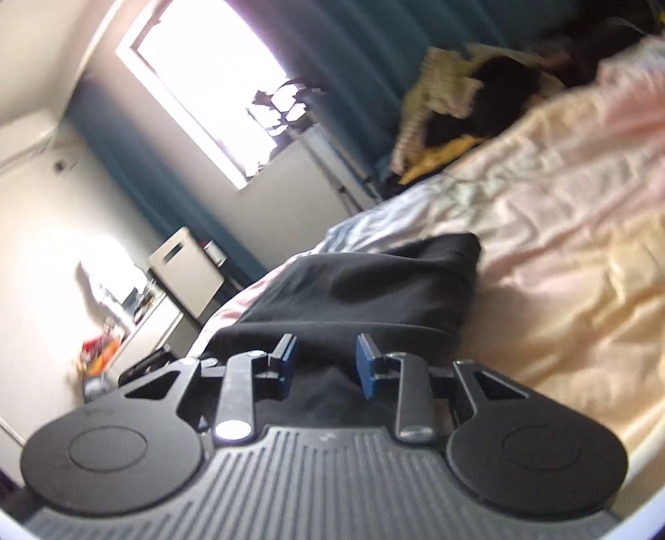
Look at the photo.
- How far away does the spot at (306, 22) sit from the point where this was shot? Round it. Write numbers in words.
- one hundred fourteen centimetres
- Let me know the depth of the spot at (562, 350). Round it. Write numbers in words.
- eighteen centimetres
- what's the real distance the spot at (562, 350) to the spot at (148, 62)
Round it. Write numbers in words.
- two hundred thirty-nine centimetres
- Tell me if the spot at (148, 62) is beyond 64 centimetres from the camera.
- yep
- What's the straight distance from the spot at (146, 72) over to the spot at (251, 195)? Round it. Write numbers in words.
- one hundred twenty centimetres
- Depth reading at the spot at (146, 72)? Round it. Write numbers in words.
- one hundred fifty centimetres
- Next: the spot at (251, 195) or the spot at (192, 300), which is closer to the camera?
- the spot at (192, 300)
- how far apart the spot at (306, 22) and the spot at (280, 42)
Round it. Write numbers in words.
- seventeen centimetres
